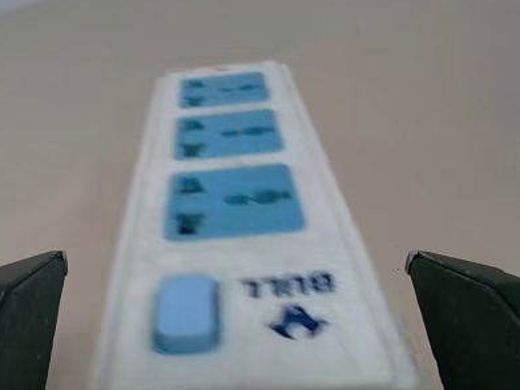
the blue switch seen at (188, 298) grip opening: 0.011m
measured depth of the white charger: 0.086m
distance camera to the blue switch seen at (188, 298): 0.098m
